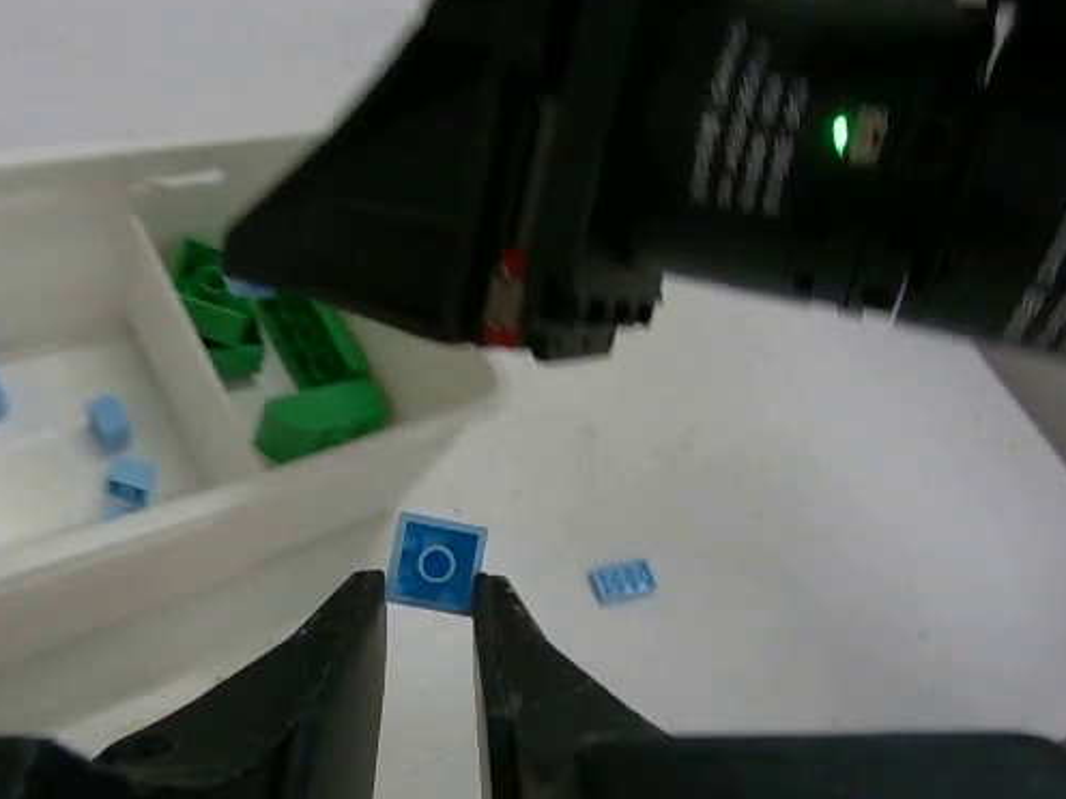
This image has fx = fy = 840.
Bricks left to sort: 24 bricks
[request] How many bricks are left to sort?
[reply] 24 bricks
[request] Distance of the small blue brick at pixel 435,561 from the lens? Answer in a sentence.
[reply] Seen from the camera, the small blue brick at pixel 435,561 lies at a depth of 15.4 cm.
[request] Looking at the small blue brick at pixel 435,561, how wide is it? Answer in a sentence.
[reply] The real-world width of the small blue brick at pixel 435,561 is close to 1.6 cm.
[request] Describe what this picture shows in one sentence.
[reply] A black gripper holds a small blue brick above a white surface, next to a pale divided tray of blue and green bricks, with another black robotic device reaching in from the upper right.
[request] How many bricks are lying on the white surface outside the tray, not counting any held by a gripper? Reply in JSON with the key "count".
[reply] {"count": 1}
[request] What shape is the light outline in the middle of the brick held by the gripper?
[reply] A circle (ring)
